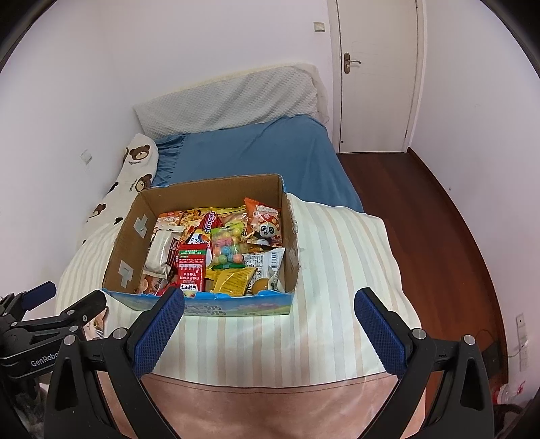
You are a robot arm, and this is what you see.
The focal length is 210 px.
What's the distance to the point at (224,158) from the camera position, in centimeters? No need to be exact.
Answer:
128
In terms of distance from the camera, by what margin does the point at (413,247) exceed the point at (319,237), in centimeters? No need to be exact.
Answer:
79
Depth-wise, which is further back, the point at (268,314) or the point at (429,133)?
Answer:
point at (429,133)
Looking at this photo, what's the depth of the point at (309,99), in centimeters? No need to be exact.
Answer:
143
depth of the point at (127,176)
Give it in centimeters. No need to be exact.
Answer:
119
